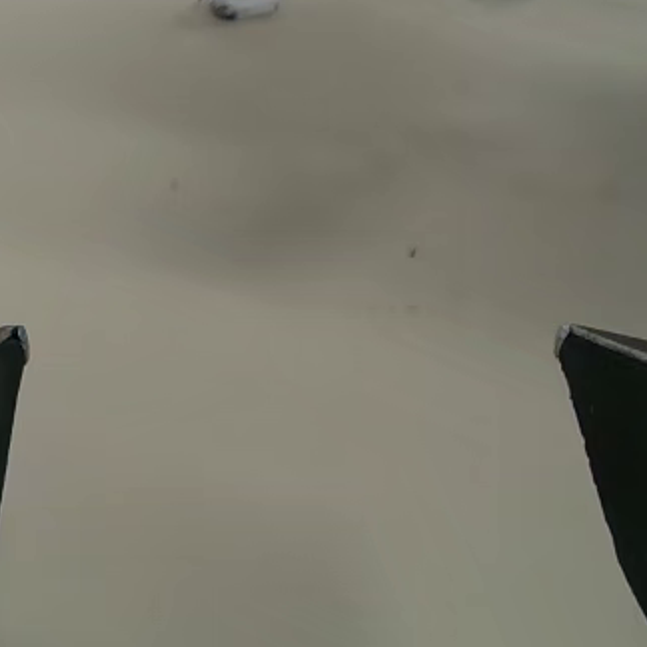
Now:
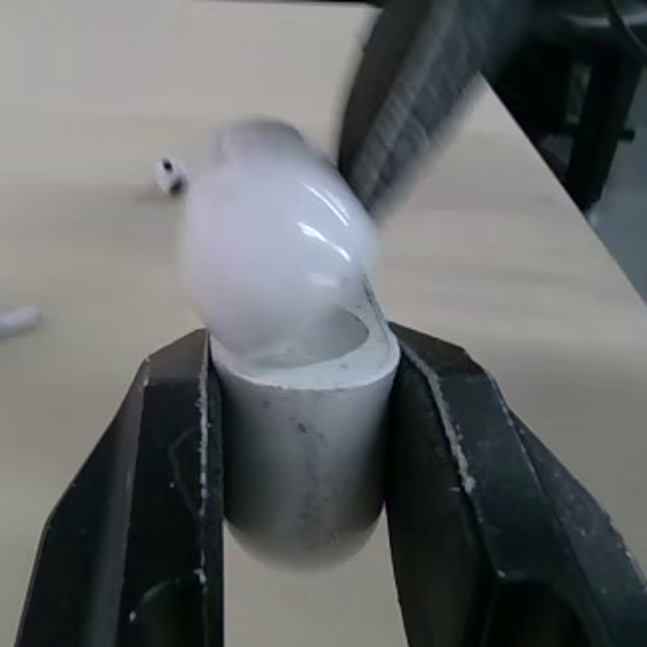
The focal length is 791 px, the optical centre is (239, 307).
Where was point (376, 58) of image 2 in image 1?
on the gripper
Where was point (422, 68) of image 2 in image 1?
moved
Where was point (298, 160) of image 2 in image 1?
moved
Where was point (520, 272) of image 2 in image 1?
out of view
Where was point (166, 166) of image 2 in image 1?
out of view
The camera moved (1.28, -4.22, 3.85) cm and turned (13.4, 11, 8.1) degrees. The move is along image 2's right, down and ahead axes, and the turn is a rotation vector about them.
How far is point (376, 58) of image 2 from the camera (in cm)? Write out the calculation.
In image 1: it moves with the camera, so can't triangulate
Estimated depth ≈ 10.4 cm
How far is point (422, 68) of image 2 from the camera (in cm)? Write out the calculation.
In image 1: it moved, so can't triangulate
Estimated depth ≈ 9.8 cm
